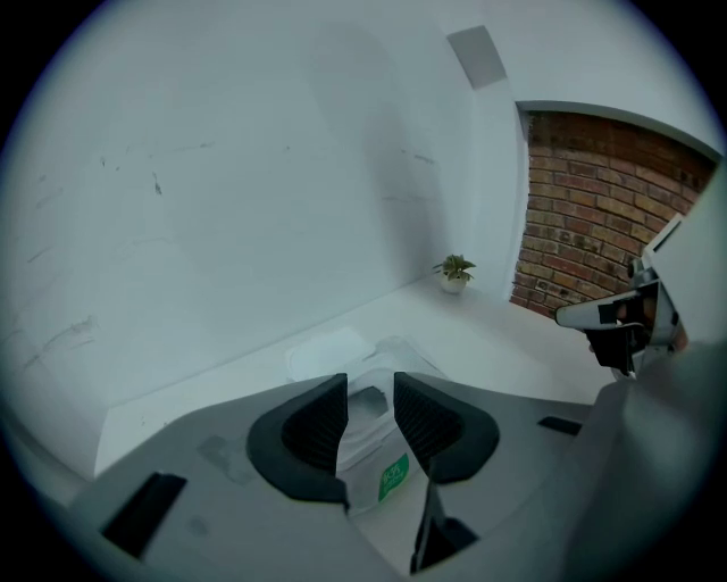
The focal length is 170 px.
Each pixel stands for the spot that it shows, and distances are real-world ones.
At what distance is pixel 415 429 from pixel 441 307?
0.927 ft

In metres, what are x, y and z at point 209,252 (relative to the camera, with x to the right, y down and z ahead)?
(-0.183, -0.044, 0.159)

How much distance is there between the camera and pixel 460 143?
38.5 cm

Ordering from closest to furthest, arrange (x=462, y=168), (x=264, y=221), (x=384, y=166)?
(x=264, y=221), (x=384, y=166), (x=462, y=168)

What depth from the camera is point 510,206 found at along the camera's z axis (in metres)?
0.447

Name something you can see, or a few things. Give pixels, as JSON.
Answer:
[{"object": "grey panel", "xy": [478, 57]}, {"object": "red brick wall", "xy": [590, 192]}]

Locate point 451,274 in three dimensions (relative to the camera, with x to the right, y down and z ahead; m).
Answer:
(0.180, -0.033, 0.334)

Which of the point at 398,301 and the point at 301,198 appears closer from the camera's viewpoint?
the point at 301,198

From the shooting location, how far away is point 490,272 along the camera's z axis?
1.891 ft

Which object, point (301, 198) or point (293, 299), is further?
point (293, 299)

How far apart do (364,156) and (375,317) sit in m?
0.277

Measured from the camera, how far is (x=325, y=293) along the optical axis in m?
0.282

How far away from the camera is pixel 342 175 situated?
0.230 m

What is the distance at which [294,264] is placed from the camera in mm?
234

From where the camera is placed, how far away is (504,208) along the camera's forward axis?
464mm

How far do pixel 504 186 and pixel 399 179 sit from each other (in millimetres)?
455

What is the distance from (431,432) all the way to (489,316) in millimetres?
308

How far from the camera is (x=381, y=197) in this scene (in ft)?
0.936
